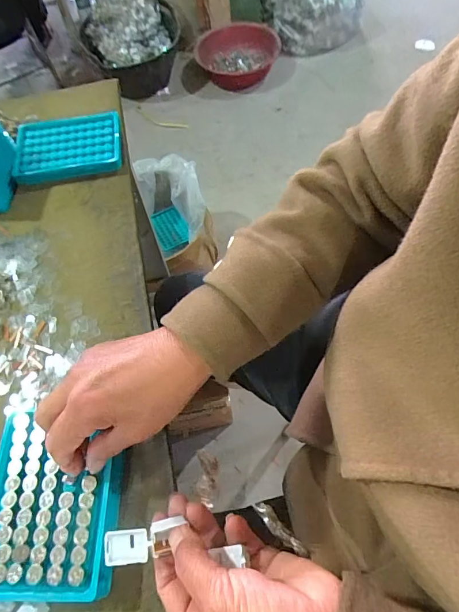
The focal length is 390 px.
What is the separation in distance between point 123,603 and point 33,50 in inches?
77.87

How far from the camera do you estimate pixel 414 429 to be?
205 millimetres

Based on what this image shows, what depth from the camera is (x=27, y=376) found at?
1.197 ft

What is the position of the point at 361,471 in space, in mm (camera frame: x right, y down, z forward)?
(70, 88, 208)

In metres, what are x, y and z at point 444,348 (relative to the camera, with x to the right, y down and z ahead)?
(0.101, 0.020, 0.184)

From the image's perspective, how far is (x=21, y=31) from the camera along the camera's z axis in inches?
59.53

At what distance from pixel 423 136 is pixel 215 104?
5.328ft

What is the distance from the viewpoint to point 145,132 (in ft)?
5.170

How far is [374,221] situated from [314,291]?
68 mm

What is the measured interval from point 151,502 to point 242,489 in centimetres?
72.8

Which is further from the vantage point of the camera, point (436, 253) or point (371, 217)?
point (371, 217)

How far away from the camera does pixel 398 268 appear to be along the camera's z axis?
197 mm

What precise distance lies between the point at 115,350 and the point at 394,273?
0.613ft

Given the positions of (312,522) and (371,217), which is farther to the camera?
(312,522)

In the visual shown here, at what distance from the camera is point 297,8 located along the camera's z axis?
1692mm

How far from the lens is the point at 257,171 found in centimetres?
152.3

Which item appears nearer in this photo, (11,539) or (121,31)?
(11,539)

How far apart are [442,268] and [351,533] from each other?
0.272 meters

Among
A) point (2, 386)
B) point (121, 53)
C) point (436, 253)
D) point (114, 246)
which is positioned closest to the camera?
point (436, 253)

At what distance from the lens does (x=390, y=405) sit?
0.218 meters

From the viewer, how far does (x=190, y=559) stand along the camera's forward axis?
0.753 ft

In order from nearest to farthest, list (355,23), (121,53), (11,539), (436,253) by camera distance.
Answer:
1. (436,253)
2. (11,539)
3. (121,53)
4. (355,23)

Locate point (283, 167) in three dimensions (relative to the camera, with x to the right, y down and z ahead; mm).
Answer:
(209, -534, 1522)
